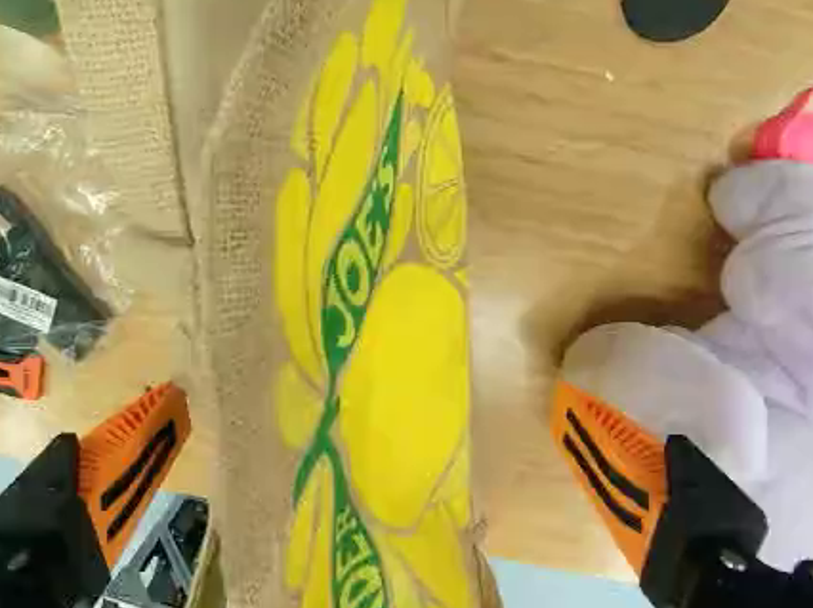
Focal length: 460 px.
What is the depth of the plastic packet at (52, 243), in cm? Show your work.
Actual span ≈ 21.0 cm
Edges: (26, 351), (81, 125)
Span in pixels = √((81 − 26)² + (351 − 125)²) = 233 px
Depth = focal length × actual span / span in pixels = 460 × 21.0 / 233 = 41.5 cm
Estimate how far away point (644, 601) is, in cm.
129.4
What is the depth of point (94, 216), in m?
0.40
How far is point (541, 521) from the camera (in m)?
0.46
